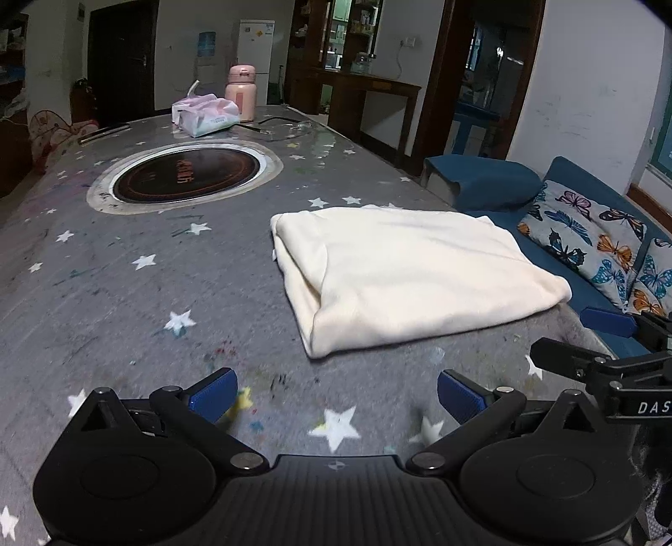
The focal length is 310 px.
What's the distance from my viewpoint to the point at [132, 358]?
0.17 m

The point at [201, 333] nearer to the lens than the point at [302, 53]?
yes

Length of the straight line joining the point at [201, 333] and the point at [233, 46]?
4.80 m

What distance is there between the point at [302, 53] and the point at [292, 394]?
4.85 m

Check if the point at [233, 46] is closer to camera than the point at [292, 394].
no

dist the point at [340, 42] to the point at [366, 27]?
1.27 m

